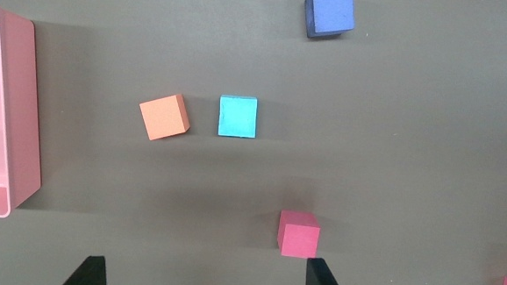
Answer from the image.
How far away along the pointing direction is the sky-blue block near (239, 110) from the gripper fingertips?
Approx. 14.6 in.
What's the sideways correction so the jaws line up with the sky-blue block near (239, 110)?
1.0 in to the right.
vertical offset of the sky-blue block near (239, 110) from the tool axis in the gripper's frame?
2.8 in up.
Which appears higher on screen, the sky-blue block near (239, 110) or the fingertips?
The sky-blue block near (239, 110).
